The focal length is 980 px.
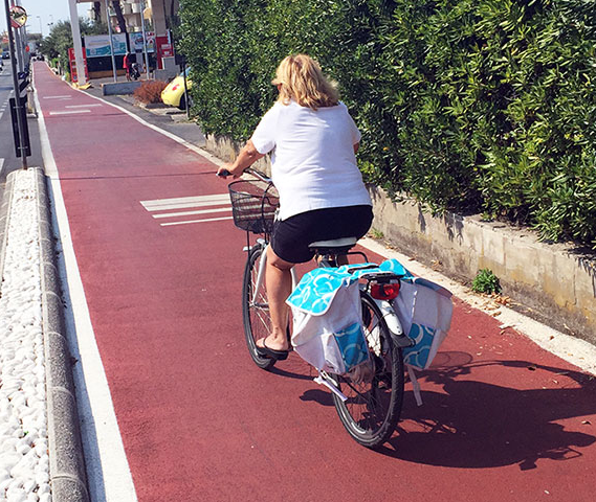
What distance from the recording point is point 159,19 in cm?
7442

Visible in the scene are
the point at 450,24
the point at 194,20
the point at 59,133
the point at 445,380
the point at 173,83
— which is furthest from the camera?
the point at 173,83

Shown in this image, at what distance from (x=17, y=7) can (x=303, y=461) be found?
91.0ft

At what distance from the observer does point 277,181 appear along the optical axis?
5.23 metres

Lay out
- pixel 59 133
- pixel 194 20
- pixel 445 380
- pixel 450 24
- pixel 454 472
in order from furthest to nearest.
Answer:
pixel 59 133 > pixel 194 20 > pixel 450 24 > pixel 445 380 > pixel 454 472

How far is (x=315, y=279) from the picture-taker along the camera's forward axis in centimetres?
473

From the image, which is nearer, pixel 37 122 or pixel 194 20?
pixel 194 20

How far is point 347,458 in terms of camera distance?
469 centimetres

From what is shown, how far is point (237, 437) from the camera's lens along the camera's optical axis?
5031mm

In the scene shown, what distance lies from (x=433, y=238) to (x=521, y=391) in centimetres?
308

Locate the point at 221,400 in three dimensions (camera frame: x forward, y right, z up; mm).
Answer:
(5575, -429, -842)

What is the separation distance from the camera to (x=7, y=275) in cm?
885

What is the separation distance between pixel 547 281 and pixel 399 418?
2136 mm

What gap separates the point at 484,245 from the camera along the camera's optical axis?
7.34 meters

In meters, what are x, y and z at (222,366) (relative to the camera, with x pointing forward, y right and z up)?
(6.16, -0.47, -0.72)

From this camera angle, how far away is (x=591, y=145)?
5572 mm

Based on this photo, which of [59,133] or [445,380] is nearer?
[445,380]

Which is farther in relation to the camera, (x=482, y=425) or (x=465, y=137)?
(x=465, y=137)

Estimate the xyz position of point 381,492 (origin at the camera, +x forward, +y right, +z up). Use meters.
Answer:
(4.32, 0.37, -1.06)

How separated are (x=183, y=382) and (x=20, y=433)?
43.7 inches

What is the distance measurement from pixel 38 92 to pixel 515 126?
5097cm

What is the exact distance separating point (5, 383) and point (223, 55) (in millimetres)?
10851

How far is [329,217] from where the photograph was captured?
16.6 feet
